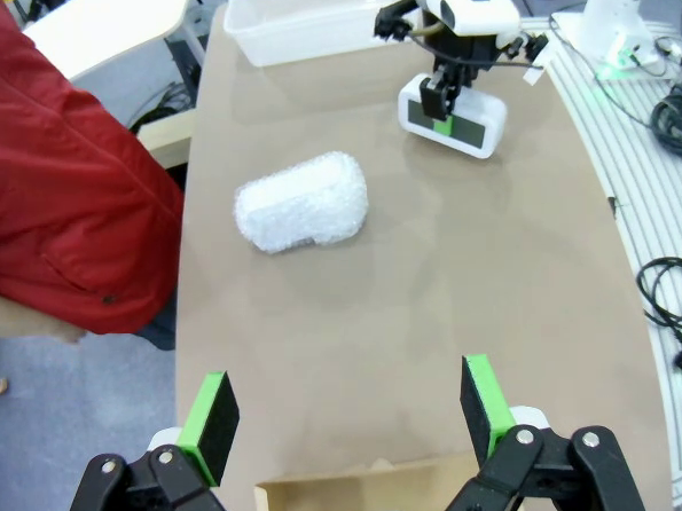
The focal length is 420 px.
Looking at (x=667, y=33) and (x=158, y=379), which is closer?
(x=667, y=33)

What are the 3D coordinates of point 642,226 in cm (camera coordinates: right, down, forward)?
(52.8, -5.2, 59.5)

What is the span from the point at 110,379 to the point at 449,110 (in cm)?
165.8

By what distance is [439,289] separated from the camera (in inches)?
18.89

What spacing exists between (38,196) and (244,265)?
29.2 centimetres

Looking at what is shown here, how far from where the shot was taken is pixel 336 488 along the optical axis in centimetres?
41.1

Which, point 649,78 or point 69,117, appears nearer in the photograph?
point 69,117

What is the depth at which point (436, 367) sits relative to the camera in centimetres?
44.6

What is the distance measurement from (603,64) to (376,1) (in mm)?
526

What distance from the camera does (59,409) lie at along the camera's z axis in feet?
4.856

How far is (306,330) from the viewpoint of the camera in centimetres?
48.8

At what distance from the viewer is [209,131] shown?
2.098 feet

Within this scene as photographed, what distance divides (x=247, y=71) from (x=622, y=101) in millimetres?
765

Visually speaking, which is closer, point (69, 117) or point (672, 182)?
point (69, 117)

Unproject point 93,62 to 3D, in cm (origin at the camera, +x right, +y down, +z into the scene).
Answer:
(-61.8, -48.3, 83.2)

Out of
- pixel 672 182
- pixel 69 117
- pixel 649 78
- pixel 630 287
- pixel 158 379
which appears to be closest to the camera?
pixel 630 287

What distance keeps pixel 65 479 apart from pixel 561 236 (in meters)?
1.993

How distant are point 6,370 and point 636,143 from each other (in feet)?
8.670

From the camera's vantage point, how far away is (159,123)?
1625 millimetres

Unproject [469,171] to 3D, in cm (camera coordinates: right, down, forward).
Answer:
(17.2, -11.3, 53.4)

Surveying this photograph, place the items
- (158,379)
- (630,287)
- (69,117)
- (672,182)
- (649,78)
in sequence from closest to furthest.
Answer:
(630,287), (69,117), (672,182), (649,78), (158,379)

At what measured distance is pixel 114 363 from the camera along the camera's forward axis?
152.6cm

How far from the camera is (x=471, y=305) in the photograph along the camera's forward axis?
1.531ft
